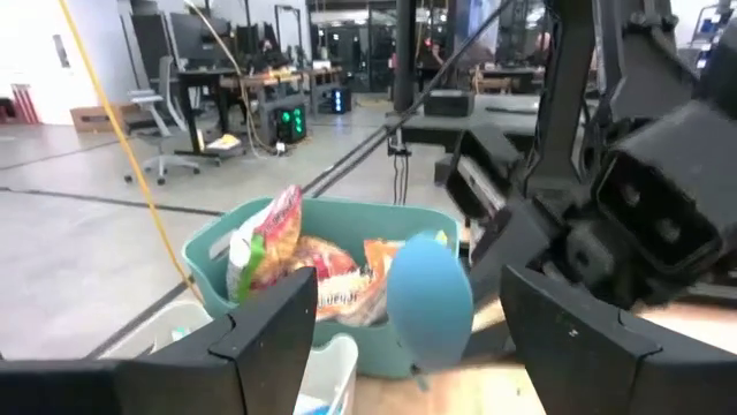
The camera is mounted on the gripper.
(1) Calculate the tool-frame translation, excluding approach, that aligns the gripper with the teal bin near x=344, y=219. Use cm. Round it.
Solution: The alignment correction needed for the teal bin near x=344, y=219 in the tool frame is 5 centimetres left and 12 centimetres down.
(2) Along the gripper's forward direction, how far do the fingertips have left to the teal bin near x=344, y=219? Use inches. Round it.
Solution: That'd be 14 inches.
